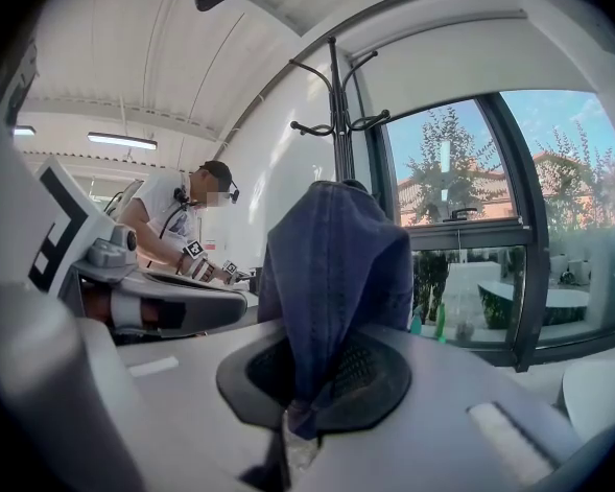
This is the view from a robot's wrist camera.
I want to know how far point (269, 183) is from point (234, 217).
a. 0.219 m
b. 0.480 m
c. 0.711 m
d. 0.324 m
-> c
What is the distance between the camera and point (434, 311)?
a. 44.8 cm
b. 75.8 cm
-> b
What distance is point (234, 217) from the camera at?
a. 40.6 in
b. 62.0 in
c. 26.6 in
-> b
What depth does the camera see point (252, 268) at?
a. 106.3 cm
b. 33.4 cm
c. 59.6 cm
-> a
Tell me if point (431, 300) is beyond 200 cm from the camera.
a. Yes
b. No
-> b
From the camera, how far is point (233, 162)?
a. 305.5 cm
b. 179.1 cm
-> b
